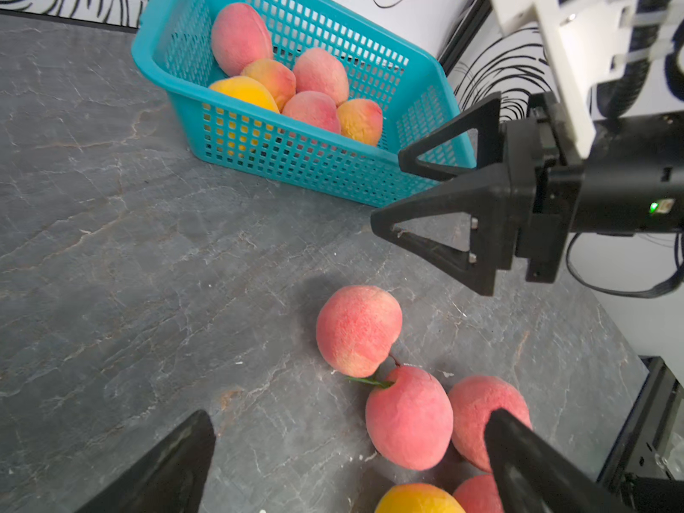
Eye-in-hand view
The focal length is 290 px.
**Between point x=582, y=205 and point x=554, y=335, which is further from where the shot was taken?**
Point x=554, y=335 sits farther back.

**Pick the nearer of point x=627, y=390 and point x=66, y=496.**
Point x=66, y=496 is the nearer one.

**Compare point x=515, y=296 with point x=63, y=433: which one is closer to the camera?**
Point x=63, y=433 is closest.

